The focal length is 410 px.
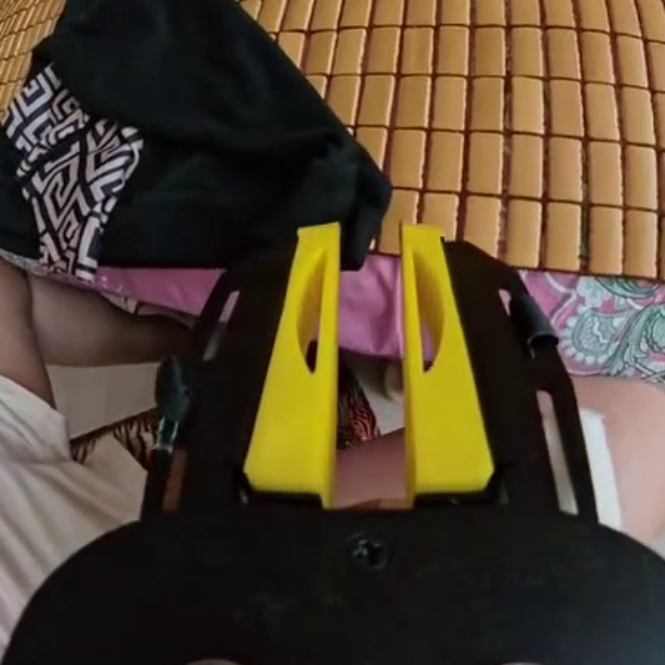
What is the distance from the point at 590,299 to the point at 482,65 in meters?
0.150

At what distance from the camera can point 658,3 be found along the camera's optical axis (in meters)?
0.151

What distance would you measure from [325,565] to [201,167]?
0.257 metres

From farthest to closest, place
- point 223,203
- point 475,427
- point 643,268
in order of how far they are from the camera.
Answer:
point 223,203 > point 643,268 > point 475,427

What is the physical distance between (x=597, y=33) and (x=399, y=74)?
131 mm

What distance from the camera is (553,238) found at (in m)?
0.193

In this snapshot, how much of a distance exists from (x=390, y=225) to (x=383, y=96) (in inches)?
3.18

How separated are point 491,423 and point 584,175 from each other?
0.614ft

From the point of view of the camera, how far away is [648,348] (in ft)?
0.648

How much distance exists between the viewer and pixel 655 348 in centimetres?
19.6

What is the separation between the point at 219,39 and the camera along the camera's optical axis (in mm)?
237

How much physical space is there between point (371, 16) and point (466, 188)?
137 millimetres

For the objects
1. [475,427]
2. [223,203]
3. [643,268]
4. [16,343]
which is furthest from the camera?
[16,343]

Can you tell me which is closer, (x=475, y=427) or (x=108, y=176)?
(x=475, y=427)

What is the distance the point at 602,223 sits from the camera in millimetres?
184

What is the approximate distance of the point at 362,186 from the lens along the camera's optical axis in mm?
214

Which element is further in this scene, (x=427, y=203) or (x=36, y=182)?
(x=36, y=182)

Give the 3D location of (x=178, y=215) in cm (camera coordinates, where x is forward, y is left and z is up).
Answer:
(26.2, 10.6, 7.5)

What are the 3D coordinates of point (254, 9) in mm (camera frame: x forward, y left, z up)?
(240, 65, 233)

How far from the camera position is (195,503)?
0.063 meters

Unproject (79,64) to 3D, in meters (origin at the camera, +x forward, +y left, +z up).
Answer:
(0.276, 0.236, 0.219)

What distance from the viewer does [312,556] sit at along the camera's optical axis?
0.053 metres

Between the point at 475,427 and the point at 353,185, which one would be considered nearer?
the point at 475,427
